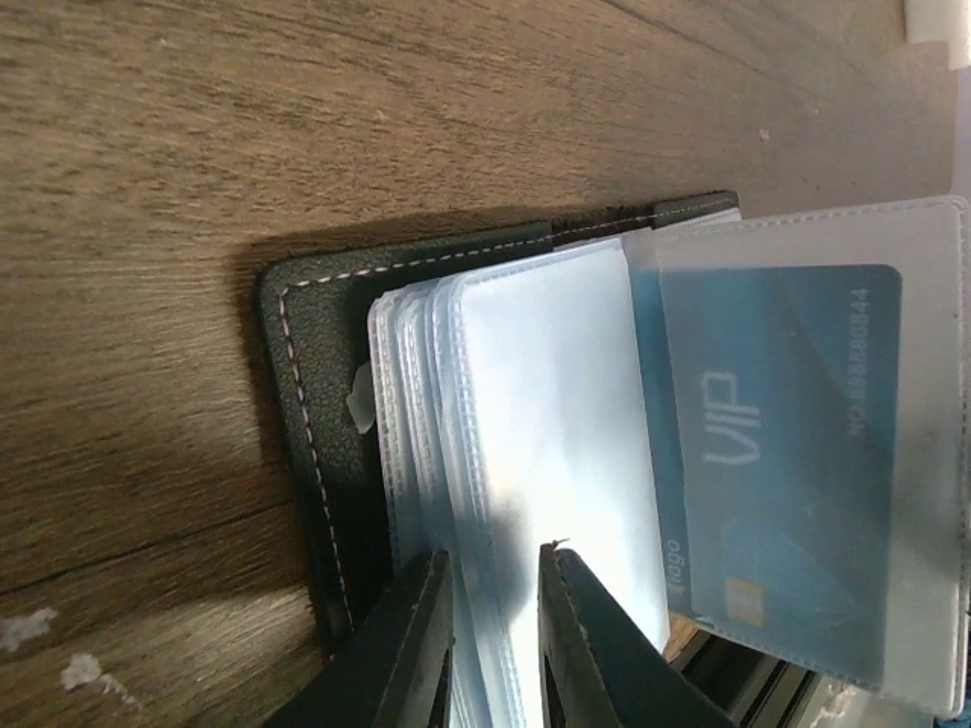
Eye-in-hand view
Set the gripper width for the blue credit card: how wide is it? 4.4 centimetres
Find the depth of the blue credit card. 10.9 centimetres
